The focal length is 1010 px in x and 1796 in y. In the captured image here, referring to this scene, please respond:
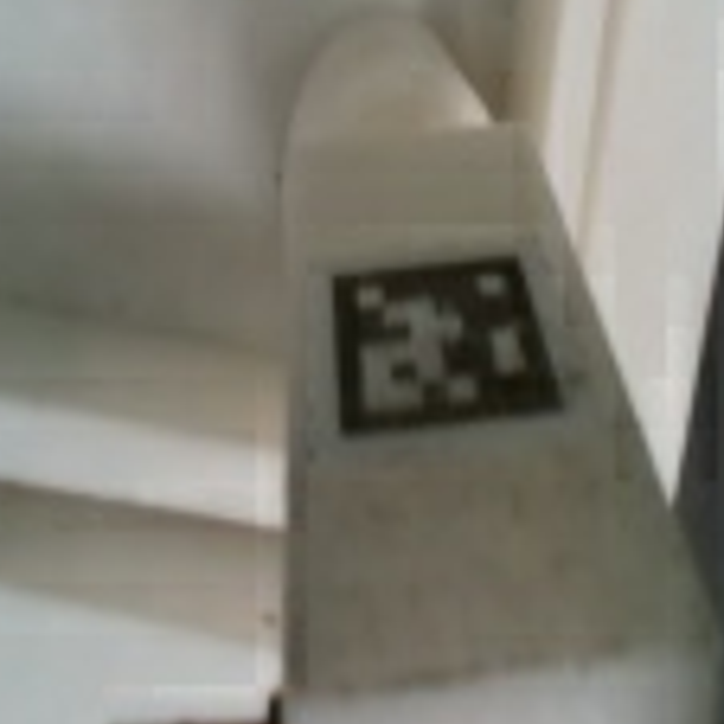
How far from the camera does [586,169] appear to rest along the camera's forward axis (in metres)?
0.147

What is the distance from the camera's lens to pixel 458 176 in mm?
104

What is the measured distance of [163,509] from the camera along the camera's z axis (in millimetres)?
146

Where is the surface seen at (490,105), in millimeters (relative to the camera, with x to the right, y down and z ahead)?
(22, -24, 169)

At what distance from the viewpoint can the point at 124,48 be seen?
158 millimetres

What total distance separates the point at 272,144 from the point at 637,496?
3.81 inches

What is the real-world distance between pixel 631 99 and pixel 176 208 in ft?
0.235

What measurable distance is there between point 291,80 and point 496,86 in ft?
0.114

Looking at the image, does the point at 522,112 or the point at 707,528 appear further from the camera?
the point at 707,528

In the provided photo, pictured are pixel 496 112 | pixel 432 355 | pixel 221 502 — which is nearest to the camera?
pixel 432 355

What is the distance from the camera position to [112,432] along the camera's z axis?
0.142 m

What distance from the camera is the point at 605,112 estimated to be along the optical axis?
0.145 m

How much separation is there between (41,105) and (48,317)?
0.019 metres

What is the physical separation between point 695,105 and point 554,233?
0.195ft

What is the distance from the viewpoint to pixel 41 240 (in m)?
0.161

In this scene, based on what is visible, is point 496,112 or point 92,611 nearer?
point 92,611

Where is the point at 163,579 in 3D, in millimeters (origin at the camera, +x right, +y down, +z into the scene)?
(-28, 17, 146)

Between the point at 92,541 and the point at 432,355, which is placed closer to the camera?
the point at 432,355

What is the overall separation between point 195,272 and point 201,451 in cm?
2.7

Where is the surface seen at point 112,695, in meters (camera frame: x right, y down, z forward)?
(-0.035, 0.026, 0.147)

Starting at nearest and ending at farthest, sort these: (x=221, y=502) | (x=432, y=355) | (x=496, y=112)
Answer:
1. (x=432, y=355)
2. (x=221, y=502)
3. (x=496, y=112)

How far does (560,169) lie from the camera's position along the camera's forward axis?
146 mm

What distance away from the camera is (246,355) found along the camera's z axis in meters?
0.166
